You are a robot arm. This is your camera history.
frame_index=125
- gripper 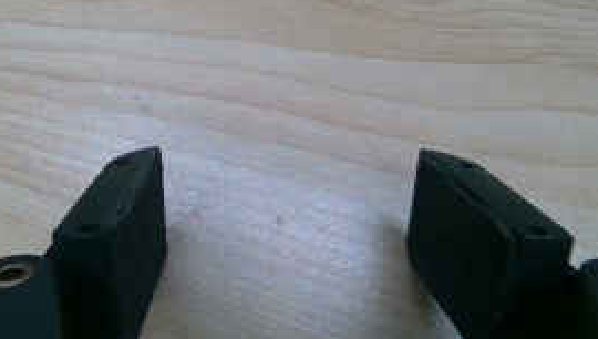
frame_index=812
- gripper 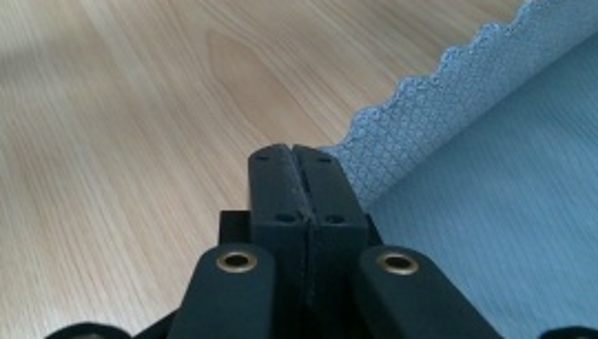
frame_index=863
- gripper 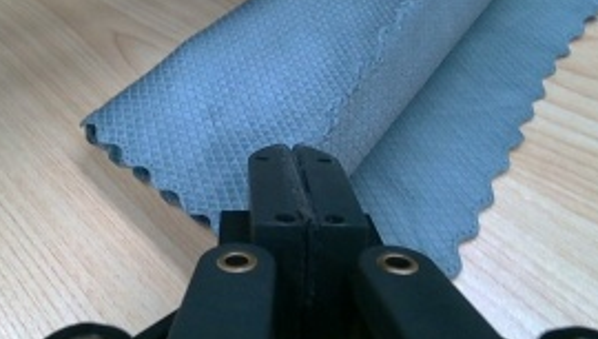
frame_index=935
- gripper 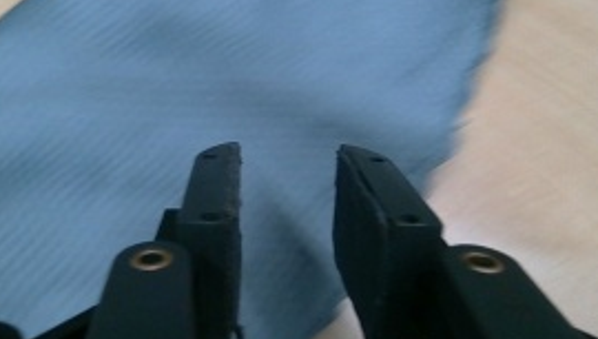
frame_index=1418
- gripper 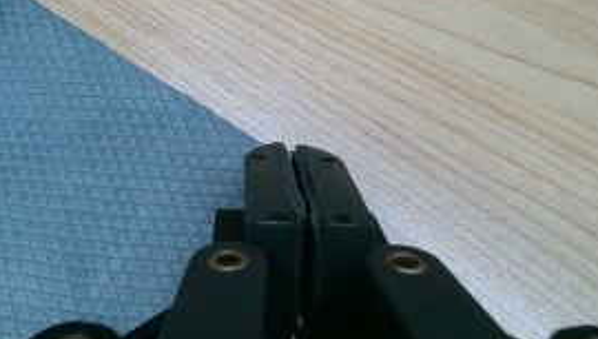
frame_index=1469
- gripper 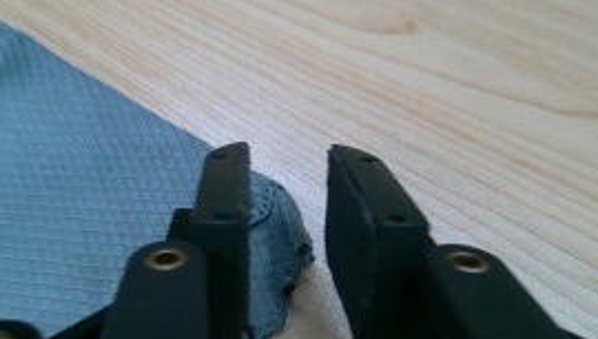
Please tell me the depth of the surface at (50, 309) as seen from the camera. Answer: 0.114 meters
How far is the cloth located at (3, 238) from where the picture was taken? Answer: 0.123 meters
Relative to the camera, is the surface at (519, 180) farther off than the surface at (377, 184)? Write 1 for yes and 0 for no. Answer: 1
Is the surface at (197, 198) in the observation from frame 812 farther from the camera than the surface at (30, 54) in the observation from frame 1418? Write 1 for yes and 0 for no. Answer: 1
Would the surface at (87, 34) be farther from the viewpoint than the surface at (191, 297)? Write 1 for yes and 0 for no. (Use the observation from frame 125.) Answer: 1
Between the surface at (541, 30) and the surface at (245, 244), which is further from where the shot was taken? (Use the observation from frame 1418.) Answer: the surface at (541, 30)
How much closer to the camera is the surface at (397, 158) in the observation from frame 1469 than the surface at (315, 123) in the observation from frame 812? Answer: 0.051 meters
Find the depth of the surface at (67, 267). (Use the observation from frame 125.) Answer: 0.061 meters
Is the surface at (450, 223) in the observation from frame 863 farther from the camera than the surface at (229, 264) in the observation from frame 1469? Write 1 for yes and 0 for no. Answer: 1
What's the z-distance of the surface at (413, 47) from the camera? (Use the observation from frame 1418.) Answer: 0.139 meters
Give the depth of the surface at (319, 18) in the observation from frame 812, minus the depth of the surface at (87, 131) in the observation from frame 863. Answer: 0.074 meters
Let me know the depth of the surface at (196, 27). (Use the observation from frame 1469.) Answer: 0.165 meters
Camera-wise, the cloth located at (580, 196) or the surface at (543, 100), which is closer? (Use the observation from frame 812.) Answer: the cloth located at (580, 196)
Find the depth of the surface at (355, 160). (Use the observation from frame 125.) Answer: 0.120 meters
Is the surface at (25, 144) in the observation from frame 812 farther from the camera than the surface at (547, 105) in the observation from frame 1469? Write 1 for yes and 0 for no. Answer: 1
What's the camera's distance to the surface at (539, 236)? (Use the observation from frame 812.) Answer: 0.168 meters
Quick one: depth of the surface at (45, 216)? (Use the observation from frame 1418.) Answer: 0.105 meters
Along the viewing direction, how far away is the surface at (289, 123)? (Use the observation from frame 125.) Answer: 0.123 meters
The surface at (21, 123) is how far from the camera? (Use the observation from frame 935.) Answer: 0.124 meters
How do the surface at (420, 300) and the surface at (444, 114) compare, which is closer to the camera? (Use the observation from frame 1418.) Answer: the surface at (420, 300)
